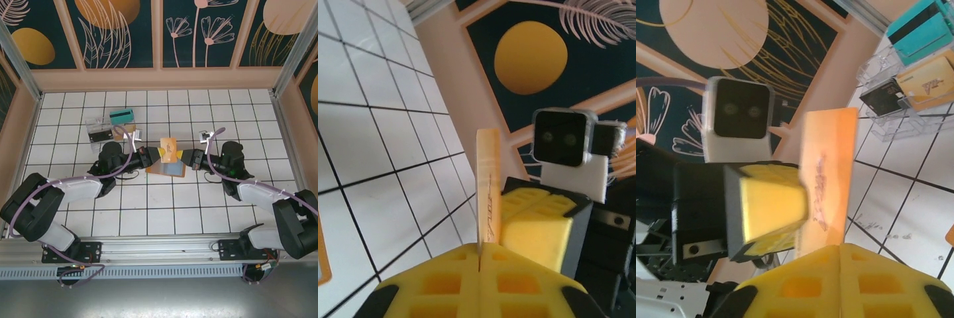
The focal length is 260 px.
Tell me whether the tray at (x=930, y=73) sits left of the fingers.
(a) Yes
(b) No
b
how far ahead of the gripper tips is the tray at (x=930, y=73) along its axis
(a) 180 mm
(b) 85 mm
(c) 123 mm
(d) 262 mm
d
Which way and how far, horizontally and vertically, to line the fingers up with the card at (x=828, y=165)?
(a) 5 mm to the left, then 23 mm up
(b) 5 mm to the left, then 23 mm down
a
depth from camera for the card at (x=828, y=165)
(a) 49 mm
(b) 107 mm
b
Looking at the wrist feed, should the fingers be moved up or down to point at the tray at (x=930, y=73)?
(a) down
(b) up
b
